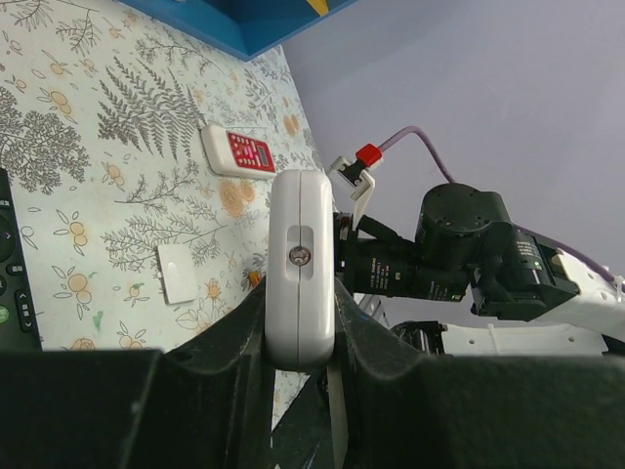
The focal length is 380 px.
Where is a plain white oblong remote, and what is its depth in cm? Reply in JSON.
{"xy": [300, 259], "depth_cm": 10.2}
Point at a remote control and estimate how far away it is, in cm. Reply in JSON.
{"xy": [18, 322], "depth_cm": 19.1}
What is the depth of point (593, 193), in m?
0.656
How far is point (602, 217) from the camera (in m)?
0.658
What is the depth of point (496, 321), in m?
0.735
